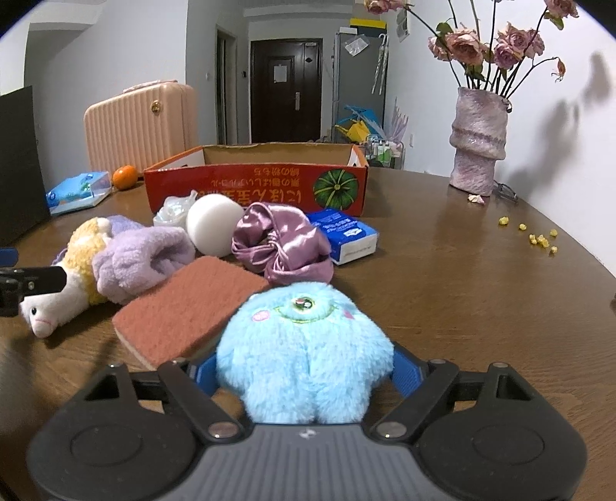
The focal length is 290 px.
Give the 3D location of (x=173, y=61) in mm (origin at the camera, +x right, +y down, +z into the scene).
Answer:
(-1336, -2143, 1987)

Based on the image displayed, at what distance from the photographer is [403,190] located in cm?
51.0

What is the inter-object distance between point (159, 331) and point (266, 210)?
0.133 m

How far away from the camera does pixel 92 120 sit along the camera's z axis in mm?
494

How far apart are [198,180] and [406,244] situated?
0.288 meters

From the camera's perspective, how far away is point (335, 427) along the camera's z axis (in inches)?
2.28

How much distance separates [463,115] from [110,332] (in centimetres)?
69.3

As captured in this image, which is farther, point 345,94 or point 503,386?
point 345,94

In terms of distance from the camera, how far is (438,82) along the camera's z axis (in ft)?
3.758

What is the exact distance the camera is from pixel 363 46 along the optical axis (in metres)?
2.215

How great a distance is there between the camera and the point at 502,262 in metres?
0.297

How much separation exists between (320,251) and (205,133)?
340.7cm

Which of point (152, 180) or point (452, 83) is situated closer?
point (152, 180)

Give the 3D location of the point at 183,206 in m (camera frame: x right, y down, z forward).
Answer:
(-0.128, -0.073, 0.267)

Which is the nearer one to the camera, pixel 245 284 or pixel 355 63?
pixel 245 284

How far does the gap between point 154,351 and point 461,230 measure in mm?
394

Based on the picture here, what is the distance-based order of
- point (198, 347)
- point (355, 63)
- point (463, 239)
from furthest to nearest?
point (355, 63) > point (463, 239) > point (198, 347)

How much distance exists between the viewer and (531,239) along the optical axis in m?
0.353

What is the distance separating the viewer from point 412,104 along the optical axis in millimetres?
1644

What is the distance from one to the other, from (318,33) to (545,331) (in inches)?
200.22

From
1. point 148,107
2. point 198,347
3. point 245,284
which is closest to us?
point 198,347

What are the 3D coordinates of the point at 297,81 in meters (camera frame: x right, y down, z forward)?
(-0.197, -3.230, 3.918)

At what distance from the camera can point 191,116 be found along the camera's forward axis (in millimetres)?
596
